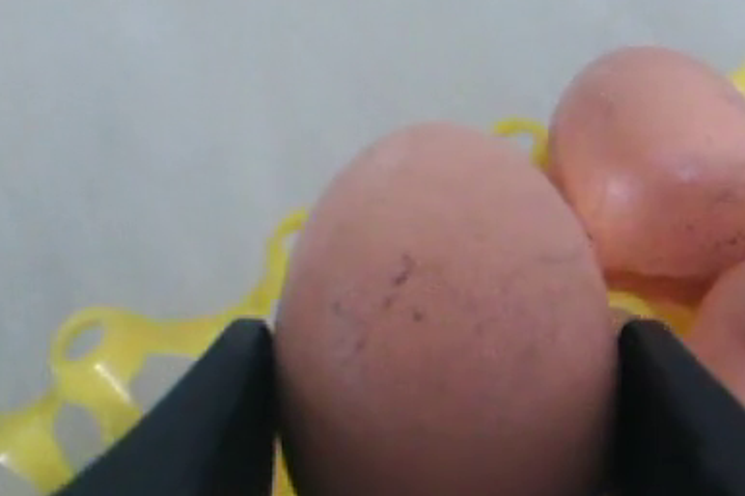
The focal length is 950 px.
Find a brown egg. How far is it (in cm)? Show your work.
Pixel: (444, 340)
Edge pixels: (278, 374), (614, 374)
Size in pixels = 614 - 278 = 336 px
Actual size: about 3.7 cm
Distance = focal length * actual size / size in pixels = 950 * 3.7 / 336 = 10.5 cm
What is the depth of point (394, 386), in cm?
9.6
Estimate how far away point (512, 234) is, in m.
0.10
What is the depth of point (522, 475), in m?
0.10
